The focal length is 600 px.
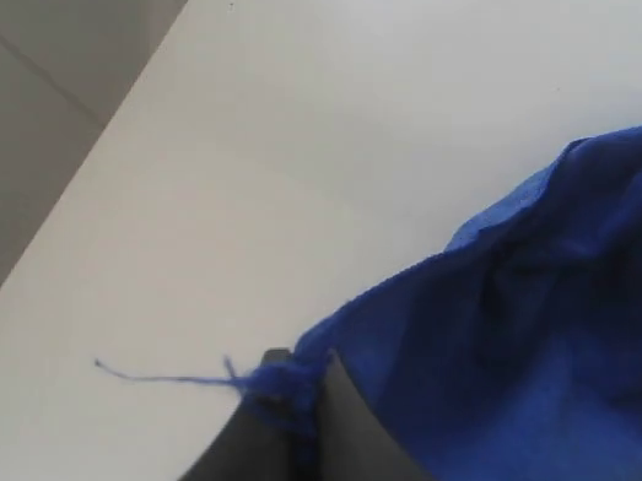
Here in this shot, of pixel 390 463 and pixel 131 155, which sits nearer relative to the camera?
pixel 390 463

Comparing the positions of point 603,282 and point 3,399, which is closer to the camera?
point 603,282

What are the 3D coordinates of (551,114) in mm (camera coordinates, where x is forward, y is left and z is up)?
(445, -166, 91)

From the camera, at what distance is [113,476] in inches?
17.19

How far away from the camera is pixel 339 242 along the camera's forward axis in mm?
451

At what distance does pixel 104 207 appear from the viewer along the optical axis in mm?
500

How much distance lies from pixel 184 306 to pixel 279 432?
0.392m

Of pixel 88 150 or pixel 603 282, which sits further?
pixel 88 150

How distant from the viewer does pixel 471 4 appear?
47.4 centimetres

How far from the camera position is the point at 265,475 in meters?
0.074

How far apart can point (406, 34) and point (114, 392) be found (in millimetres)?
357

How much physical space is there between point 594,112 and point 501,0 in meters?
0.112

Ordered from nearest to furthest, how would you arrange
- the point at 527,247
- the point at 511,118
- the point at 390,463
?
1. the point at 390,463
2. the point at 527,247
3. the point at 511,118

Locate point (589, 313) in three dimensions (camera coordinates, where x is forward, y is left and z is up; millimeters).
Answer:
(333, -143, -39)

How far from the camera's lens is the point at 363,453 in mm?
80

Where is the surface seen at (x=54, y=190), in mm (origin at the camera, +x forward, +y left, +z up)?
(526, 235, 44)

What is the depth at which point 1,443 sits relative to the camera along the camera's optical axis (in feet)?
1.517

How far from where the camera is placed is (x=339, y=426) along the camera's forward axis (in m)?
0.086

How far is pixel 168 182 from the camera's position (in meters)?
0.495

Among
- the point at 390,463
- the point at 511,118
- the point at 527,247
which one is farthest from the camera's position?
the point at 511,118

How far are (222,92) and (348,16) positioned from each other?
120mm

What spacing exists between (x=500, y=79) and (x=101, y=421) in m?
0.392

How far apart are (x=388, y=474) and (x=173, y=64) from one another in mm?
502
